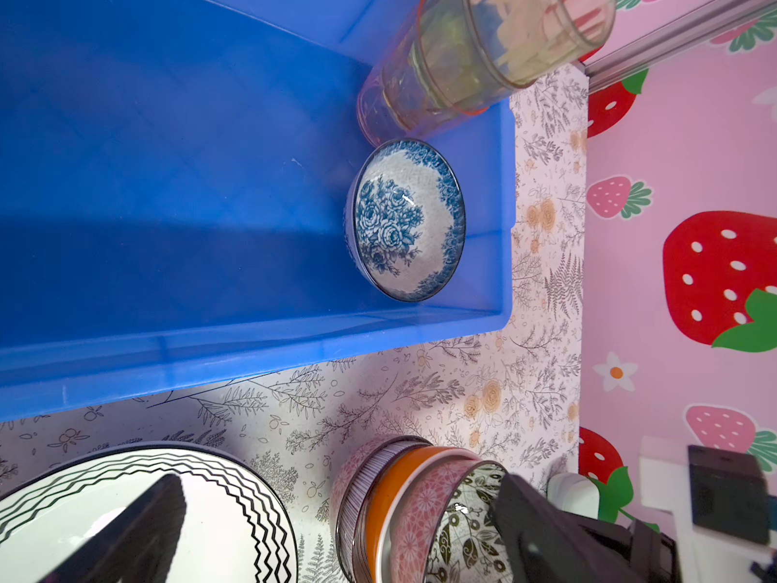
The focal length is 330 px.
1. For a grab at the centre of this view, which way should the robot correct to get the blue bin near (131, 150), right or left?
Left.
2. Swinging the camera left or right would put the blue bin near (131, 150) closer to the centre of view. Which is it?
Left.
